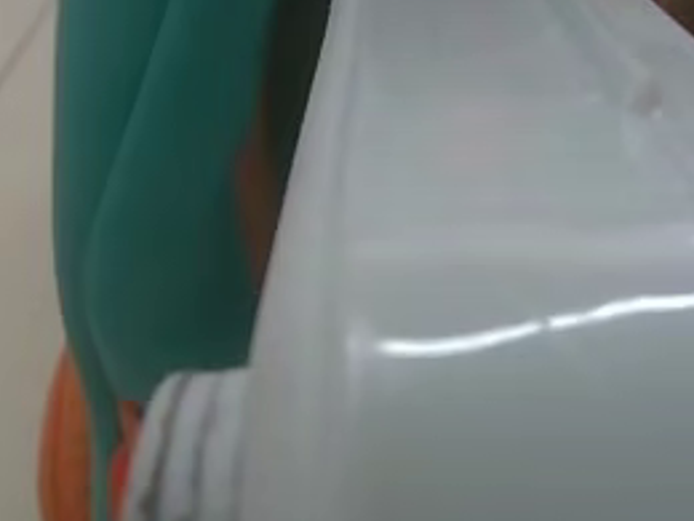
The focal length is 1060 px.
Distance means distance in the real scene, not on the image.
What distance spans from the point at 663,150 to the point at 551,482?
32 millimetres

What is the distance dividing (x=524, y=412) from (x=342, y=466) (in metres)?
0.01

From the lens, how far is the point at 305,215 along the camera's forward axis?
7.0 centimetres

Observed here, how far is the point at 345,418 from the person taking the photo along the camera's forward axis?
55 mm

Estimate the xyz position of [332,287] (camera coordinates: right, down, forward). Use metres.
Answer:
(-0.001, 0.002, 0.061)

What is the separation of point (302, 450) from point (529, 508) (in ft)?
0.04

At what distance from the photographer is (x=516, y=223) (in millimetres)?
66

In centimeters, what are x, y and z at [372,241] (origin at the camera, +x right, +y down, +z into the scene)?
(0.2, -0.1, 6.4)

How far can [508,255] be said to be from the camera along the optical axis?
63 millimetres

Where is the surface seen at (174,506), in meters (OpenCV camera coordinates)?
(-0.010, 0.014, 0.058)

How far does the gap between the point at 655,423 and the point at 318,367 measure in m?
0.02

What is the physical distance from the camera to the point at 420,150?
0.08 metres

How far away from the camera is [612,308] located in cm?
6.0

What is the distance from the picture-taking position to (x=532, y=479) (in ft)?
0.18

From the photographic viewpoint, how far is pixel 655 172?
0.07m

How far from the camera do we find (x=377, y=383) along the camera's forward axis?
5.6 centimetres
